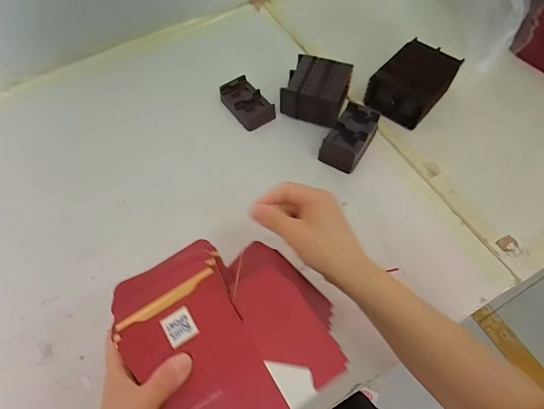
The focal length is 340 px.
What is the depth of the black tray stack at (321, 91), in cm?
54.6
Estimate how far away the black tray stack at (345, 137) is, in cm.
50.9
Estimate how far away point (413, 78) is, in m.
0.523
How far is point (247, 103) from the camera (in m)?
0.548
